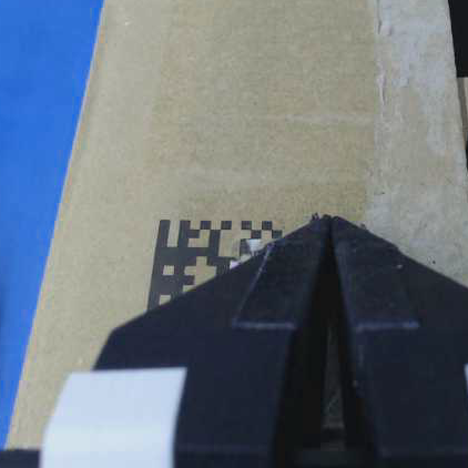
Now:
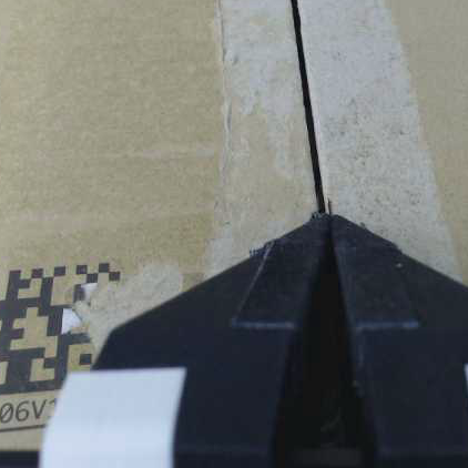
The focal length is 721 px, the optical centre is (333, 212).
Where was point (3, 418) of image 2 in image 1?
hidden
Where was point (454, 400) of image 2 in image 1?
on the gripper
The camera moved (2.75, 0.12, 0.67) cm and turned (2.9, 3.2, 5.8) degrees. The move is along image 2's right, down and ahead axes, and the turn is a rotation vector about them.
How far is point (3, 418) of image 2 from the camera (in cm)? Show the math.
In image 1: hidden, so can't triangulate
Depth ≈ 15.7 cm
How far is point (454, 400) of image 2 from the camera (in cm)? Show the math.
In image 1: it moves with the camera, so can't triangulate
Depth ≈ 7.6 cm
